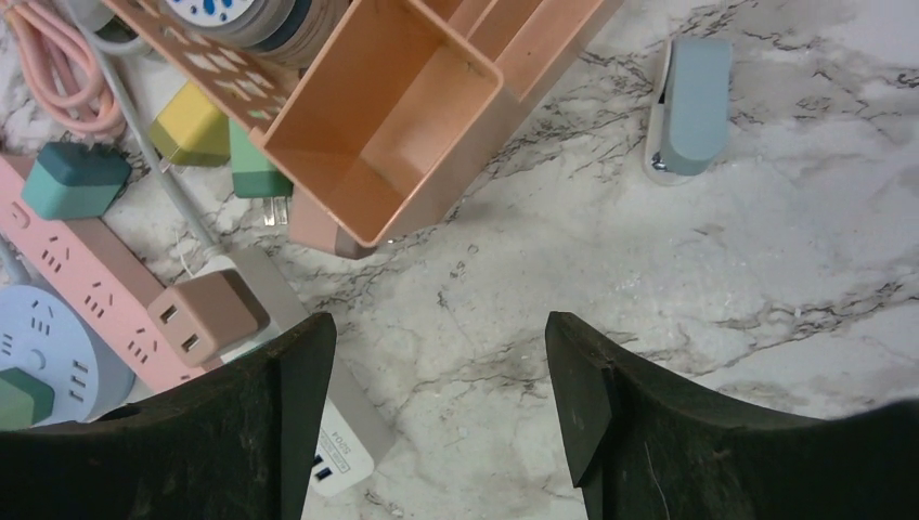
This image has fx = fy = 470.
<question>Without any mirroring error, which side of the gripper does the white power strip at pixel (356, 433) show up on in the camera image, right or left?</question>
<answer>left</answer>
<question>If this image were a map with north pointing up, which of the pink power strip at pixel (93, 271) or the white power strip at pixel (356, 433) would lie further north?</question>
<answer>the pink power strip</answer>
<question>Moving the pink power strip at pixel (93, 271) only sideways to close the gap with the white power strip at pixel (356, 433), does it go left or right?</question>
<answer>right</answer>
